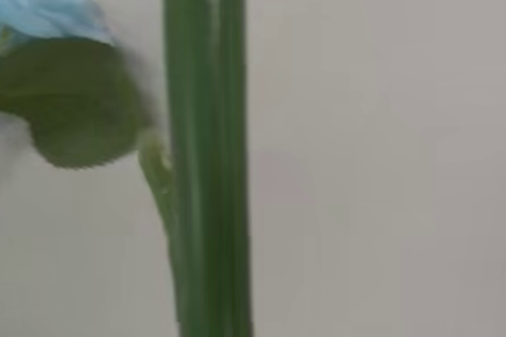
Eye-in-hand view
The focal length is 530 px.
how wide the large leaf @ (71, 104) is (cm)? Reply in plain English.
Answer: From the image, the width of the large leaf @ (71, 104) is estimated at 8.2 centimetres.
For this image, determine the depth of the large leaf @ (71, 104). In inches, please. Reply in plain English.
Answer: The distance between the lens and the large leaf @ (71, 104) is 12.5 inches.
